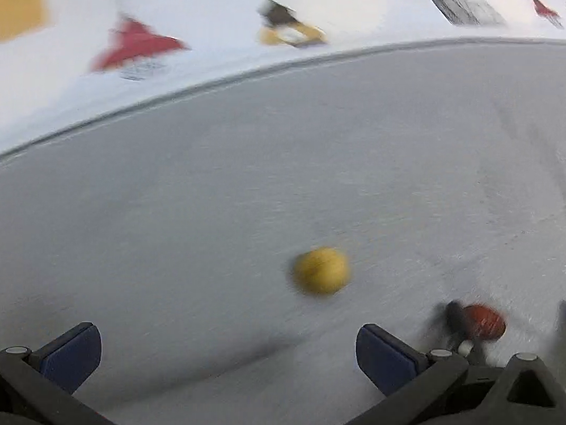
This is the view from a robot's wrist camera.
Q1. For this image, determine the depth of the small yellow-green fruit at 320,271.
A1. 206 millimetres

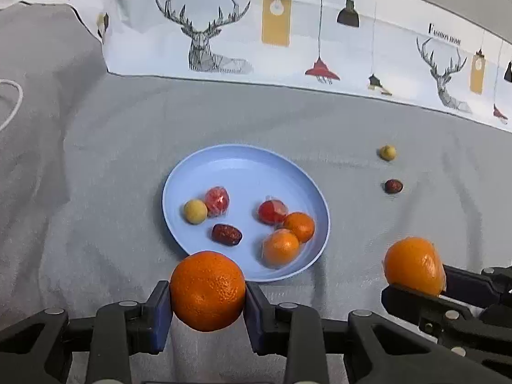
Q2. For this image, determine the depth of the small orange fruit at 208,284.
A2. 131 millimetres

